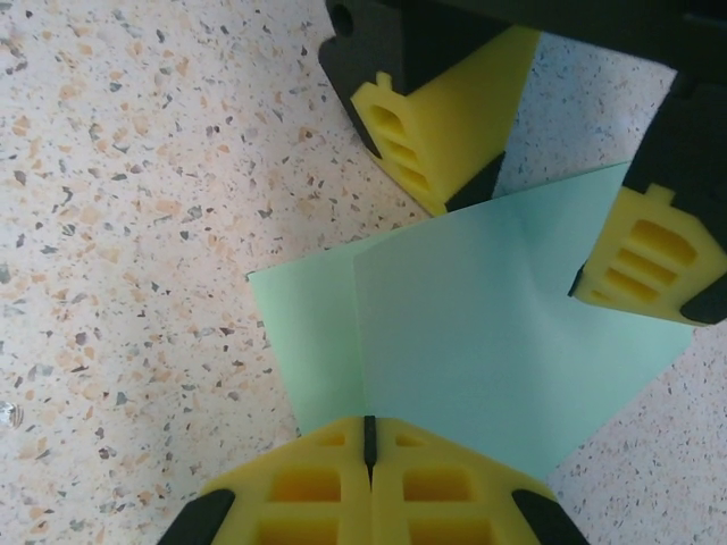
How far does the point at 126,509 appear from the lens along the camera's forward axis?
0.339 feet

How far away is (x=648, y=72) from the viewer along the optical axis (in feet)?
0.655

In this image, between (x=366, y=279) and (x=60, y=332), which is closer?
(x=60, y=332)

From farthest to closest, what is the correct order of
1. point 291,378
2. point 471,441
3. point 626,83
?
point 626,83 → point 471,441 → point 291,378

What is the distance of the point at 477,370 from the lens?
0.487 ft

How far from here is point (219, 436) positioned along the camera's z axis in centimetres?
11.3

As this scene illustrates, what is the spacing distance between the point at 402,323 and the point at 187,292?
0.205 feet

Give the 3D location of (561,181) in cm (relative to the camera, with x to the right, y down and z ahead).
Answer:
(7.6, -3.7, 17.1)

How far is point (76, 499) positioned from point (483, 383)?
117 millimetres

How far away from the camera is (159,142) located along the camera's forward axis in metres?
0.107

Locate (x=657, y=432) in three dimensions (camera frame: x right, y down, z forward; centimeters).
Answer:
(13.5, 7.1, 20.3)

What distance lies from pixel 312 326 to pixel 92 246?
0.057 m

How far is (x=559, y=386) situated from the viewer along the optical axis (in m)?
0.168

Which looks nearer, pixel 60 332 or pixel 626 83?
pixel 60 332

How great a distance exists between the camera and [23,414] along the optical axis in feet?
0.310

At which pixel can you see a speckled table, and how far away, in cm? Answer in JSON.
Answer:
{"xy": [136, 204], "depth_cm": 10.4}

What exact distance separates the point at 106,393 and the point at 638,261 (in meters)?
0.120

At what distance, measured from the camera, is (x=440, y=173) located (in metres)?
0.112
